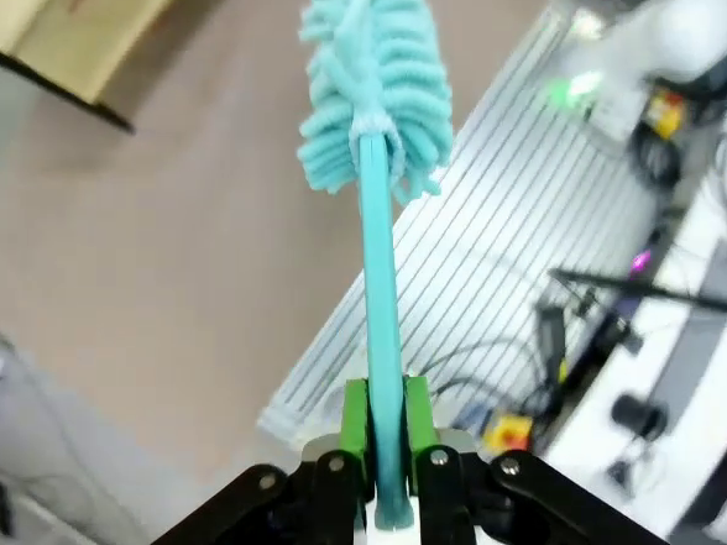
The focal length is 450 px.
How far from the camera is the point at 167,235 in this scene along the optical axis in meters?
0.604

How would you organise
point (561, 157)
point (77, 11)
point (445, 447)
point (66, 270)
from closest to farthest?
point (445, 447)
point (77, 11)
point (66, 270)
point (561, 157)

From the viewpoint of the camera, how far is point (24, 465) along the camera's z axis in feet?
4.712

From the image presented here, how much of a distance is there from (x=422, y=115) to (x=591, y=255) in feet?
2.685

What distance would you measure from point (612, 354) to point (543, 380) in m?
0.157

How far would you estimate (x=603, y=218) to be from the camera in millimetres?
844

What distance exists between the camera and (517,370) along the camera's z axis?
0.846m

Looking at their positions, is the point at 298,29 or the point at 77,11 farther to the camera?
the point at 298,29

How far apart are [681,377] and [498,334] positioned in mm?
445

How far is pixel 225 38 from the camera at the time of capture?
581mm

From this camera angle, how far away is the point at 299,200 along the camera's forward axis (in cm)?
62.5

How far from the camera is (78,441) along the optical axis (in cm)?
146.4

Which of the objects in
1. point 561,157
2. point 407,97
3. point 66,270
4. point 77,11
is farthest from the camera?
point 561,157

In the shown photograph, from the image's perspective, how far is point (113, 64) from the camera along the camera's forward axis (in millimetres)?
418

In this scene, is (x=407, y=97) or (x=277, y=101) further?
(x=277, y=101)

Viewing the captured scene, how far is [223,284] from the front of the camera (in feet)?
2.046

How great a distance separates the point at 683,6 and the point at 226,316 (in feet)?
2.580

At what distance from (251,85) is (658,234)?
0.861 meters

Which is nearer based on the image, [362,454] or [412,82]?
[362,454]

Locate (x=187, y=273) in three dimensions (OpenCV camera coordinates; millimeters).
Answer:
(-253, 2, 614)

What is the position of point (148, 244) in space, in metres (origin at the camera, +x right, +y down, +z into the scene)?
(-0.311, -0.042, 0.602)

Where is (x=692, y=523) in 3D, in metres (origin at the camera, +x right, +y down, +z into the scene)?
(0.949, 0.718, 0.888)

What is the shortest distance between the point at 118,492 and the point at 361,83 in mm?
1942
